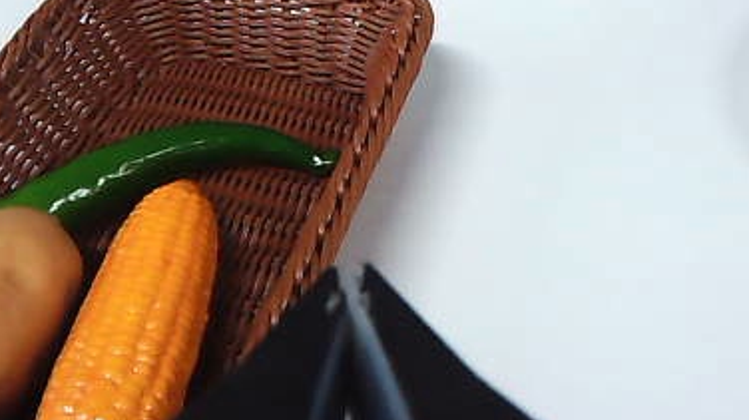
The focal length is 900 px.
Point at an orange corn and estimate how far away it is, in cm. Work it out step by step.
Location: (128, 357)
Edge pixels: (82, 309), (197, 352)
Size in the image = sqrt((197 - 82)^2 + (352 - 309)^2) = 123 px
True size ≈ 4.6 cm
Depth = focal length * true size / size in the image = 900 * 4.6 / 123 = 33.7 cm
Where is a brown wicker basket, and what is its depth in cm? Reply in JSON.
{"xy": [156, 34], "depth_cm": 49.4}
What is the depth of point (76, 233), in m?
0.398
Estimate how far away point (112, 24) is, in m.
0.481
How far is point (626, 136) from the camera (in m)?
0.448
